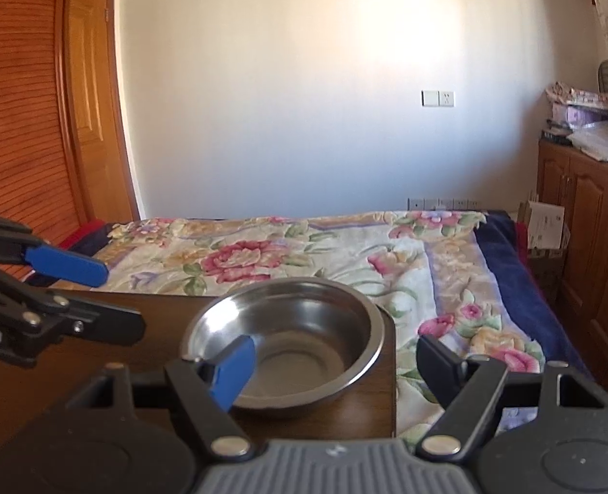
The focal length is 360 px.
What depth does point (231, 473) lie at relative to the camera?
4.9cm

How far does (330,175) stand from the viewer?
191.3 centimetres

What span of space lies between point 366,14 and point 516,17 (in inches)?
31.40

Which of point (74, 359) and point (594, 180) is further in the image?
point (594, 180)

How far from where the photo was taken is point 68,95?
104.3cm

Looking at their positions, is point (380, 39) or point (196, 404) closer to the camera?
point (196, 404)

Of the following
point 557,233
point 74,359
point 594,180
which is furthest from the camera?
point 557,233

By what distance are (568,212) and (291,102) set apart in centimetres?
148.5

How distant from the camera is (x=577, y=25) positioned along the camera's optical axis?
1.23 metres

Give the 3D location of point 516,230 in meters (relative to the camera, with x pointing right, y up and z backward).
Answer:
(0.651, 0.056, -0.969)

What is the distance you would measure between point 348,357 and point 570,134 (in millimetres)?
1650

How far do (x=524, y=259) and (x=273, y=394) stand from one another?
98.0 centimetres

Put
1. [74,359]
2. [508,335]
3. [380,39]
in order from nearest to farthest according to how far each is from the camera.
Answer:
[74,359], [508,335], [380,39]

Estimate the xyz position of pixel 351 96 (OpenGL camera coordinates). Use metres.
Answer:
(0.230, 0.780, -1.729)

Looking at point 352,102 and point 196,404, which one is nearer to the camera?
point 196,404

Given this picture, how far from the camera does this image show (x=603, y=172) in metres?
0.96

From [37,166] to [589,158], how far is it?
80.54 inches

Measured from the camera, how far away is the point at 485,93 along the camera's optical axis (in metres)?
1.55

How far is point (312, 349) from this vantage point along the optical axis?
243 millimetres

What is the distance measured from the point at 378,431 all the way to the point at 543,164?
187.3 cm

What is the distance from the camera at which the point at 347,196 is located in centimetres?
193.8

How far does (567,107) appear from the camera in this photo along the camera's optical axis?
1.24 meters

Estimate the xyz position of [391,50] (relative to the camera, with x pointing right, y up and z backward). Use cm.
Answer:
(42.1, 100.2, -159.0)
